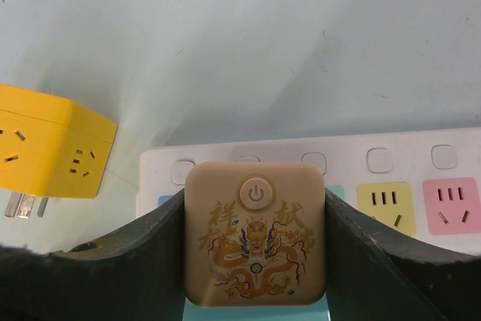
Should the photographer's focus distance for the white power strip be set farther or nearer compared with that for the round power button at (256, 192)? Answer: farther
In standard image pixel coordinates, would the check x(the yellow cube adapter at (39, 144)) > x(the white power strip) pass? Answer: no
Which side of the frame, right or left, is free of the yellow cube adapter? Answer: right
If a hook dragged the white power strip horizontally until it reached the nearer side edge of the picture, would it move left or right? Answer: right
